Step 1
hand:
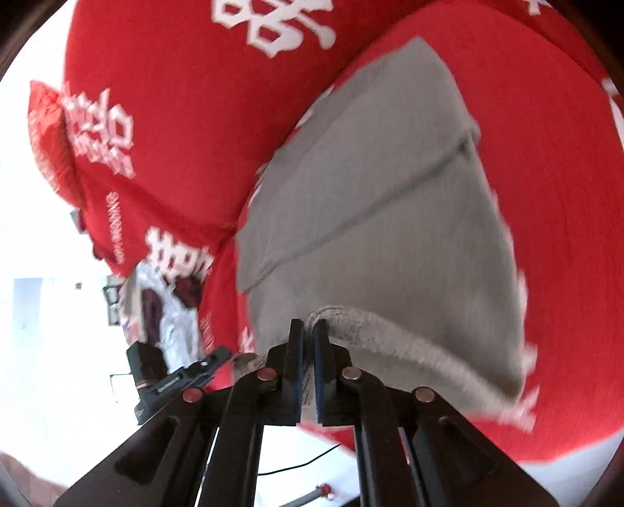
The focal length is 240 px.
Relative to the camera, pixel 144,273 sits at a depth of 1011 mm.
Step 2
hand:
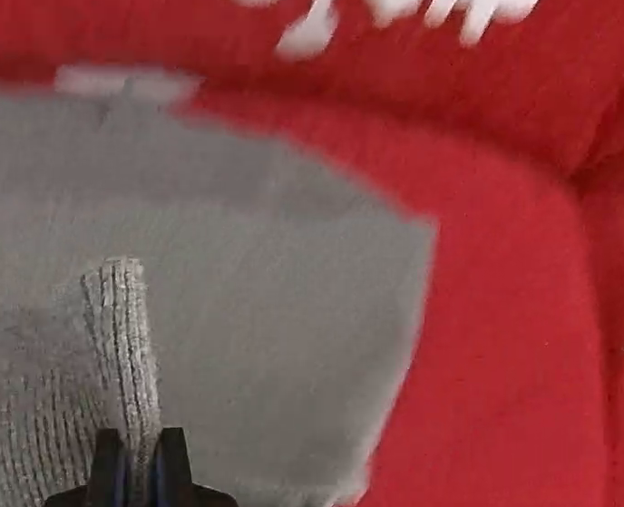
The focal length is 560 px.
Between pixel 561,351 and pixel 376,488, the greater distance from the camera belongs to pixel 561,351.
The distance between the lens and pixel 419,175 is 305 mm.
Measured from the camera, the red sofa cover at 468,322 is 260 mm away.
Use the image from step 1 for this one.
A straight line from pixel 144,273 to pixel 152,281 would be 56 mm long.
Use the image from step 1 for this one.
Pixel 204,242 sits 777 mm from the camera.
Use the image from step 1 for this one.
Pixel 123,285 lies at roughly 1068 mm from the camera.
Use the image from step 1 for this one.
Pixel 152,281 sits 1025 mm from the camera.
